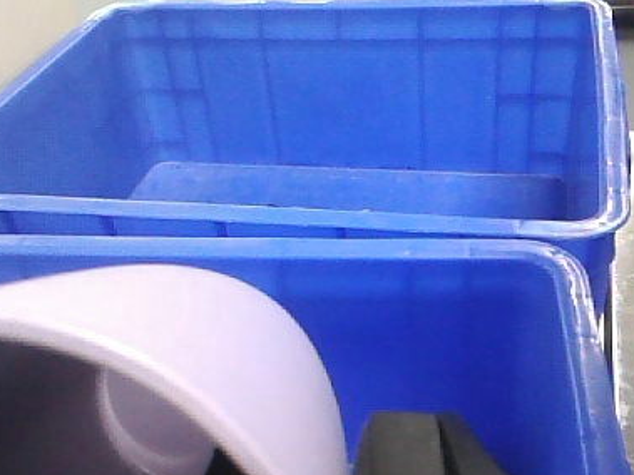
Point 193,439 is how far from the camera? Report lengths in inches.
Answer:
Roughly 6.8 inches
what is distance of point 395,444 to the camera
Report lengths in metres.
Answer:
Roughly 0.111 metres
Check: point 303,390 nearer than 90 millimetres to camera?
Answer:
Nope
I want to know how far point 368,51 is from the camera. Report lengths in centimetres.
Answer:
Roughly 69.8 centimetres
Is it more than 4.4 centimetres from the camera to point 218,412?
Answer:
Yep
